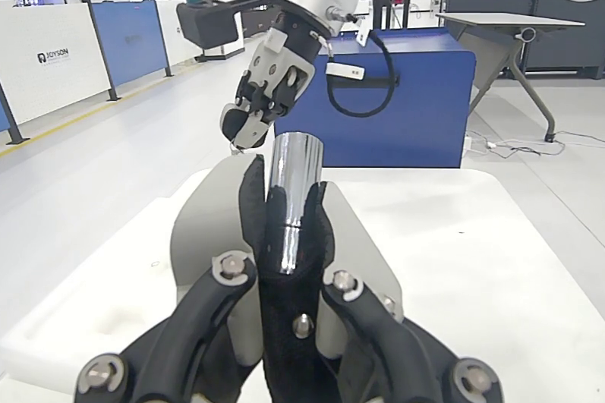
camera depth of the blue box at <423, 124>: 0.721 m
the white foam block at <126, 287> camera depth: 0.408 m
